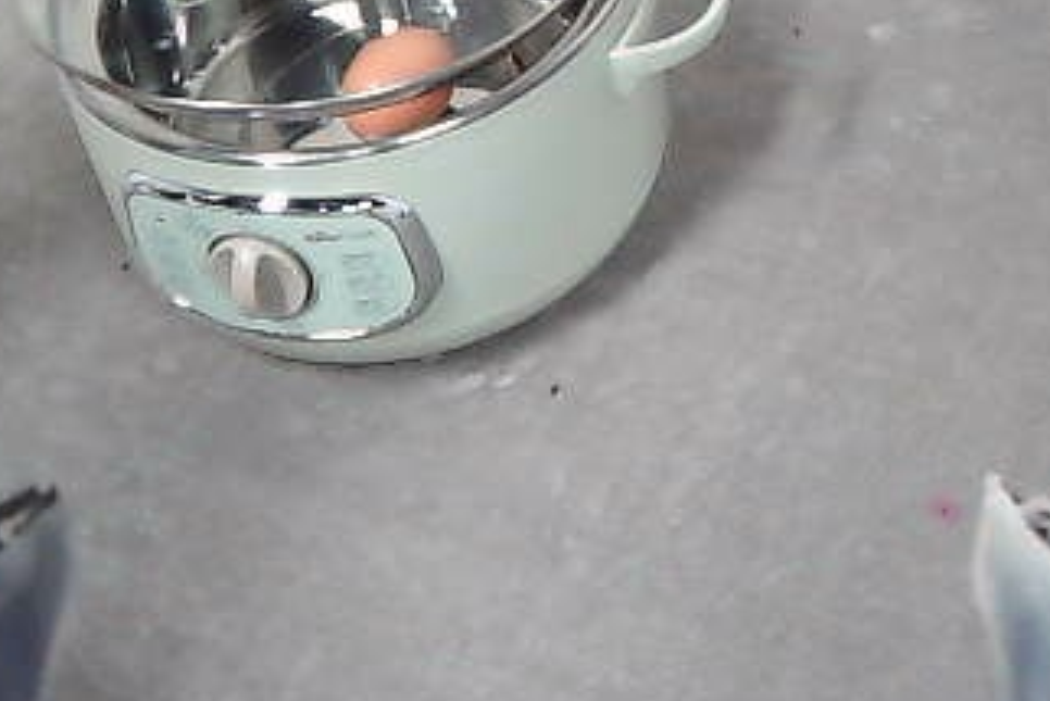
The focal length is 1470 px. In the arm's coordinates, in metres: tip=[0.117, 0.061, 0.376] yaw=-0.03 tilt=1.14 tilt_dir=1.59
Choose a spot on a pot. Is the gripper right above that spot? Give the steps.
Pot: pixel (526, 216)
Spot straight below the gripper: below the picture
Error right in the picture: about -0.035 m
Error up in the picture: about 0.310 m
Picture right, in the arm's axes = (cos(yaw), sin(yaw)) = (cos(-0.03), sin(-0.03)) = (1.000, -0.030)
Picture up, in the arm's axes = (-sin(yaw), cos(yaw)) = (0.030, 1.000)
Move = error right * picture right + error up * picture up = -0.035 * (1.000, -0.030) + 0.310 * (0.030, 1.000) = (-0.026, 0.311) m
Goal = tip + move = (0.117, 0.061) + (-0.026, 0.311) = (0.091, 0.372) m
Distance to move = sqrt((-0.026)^2 + 0.311^2) = 0.312 m
Lined up (within 0.02 m)? 0.312 >= 0.02, so no
